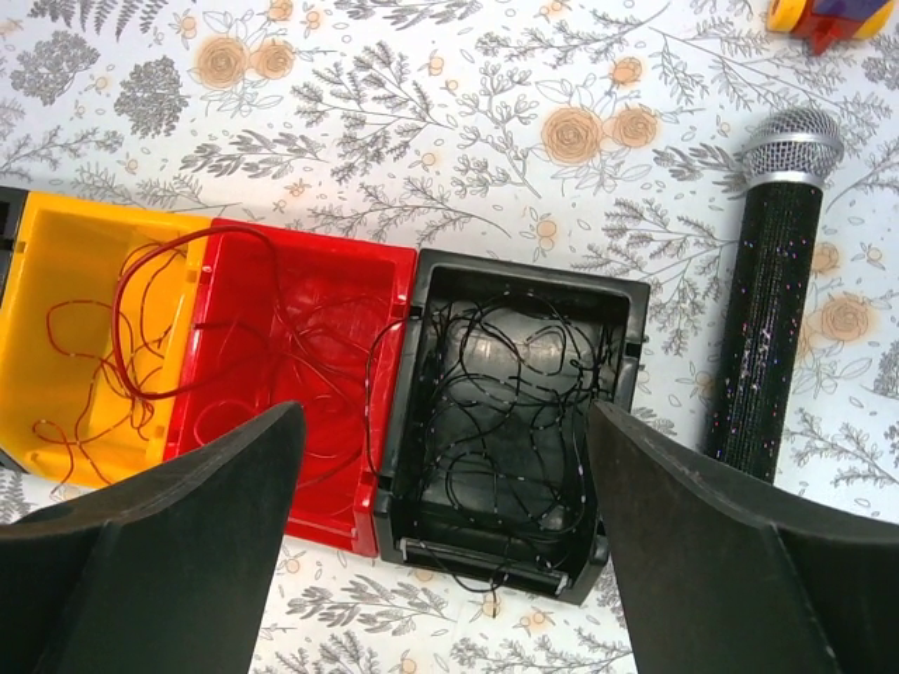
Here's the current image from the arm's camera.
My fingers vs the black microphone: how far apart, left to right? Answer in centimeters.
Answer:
Right 17.9 centimetres
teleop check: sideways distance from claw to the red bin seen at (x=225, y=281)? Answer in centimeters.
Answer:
Left 12.7 centimetres
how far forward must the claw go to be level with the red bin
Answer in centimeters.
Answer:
Approx. 14.5 centimetres
